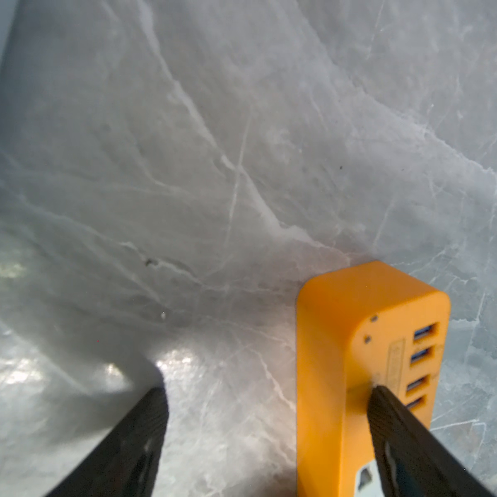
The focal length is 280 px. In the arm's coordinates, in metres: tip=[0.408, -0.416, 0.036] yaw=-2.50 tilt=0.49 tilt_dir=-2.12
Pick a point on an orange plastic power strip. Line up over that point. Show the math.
Orange plastic power strip: pixel (374, 318)
Where the gripper would land: (250, 368)
Offset right in the picture ≈ 0.030 m
Offset up in the picture ≈ 0.030 m
Picture right, in the arm's axes = (cos(yaw), sin(yaw)) = (cos(-2.50), sin(-2.50)) = (-0.801, -0.598)
Picture up, in the arm's axes = (-sin(yaw), cos(yaw)) = (0.598, -0.801)
Move = offset right · picture right + offset up · picture up = 0.030 · (-0.801, -0.598) + 0.030 · (0.598, -0.801) = (-0.006, -0.042) m
New position = tip + move = (0.408, -0.416) + (-0.006, -0.042) = (0.402, -0.458) m
Distance to move = √((-0.006)² + (-0.042)²) = 0.042 m
Lined up before the move (within 0.02 m)? 0.042 ≥ 0.02, so no
